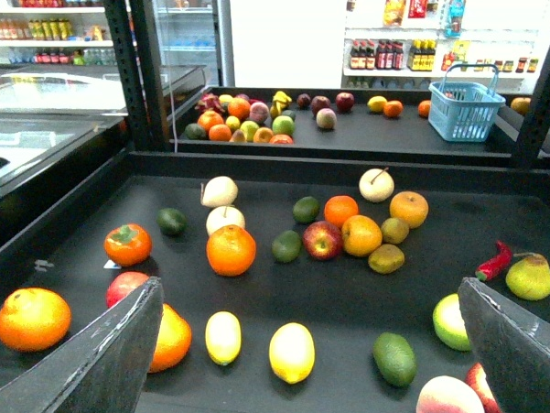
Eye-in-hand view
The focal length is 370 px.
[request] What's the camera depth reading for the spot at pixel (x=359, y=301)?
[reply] 0.661 meters
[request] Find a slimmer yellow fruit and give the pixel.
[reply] (x=223, y=338)
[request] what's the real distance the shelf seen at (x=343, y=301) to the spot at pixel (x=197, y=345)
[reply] 0.267 meters
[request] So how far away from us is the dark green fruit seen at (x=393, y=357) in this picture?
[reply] 0.513 meters
